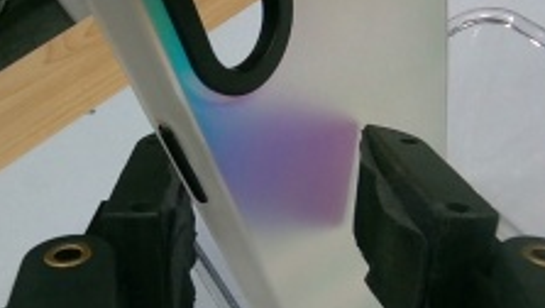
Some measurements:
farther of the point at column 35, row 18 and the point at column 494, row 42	point at column 35, row 18
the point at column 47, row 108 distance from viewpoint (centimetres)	28.6
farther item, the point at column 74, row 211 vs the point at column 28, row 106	point at column 28, row 106
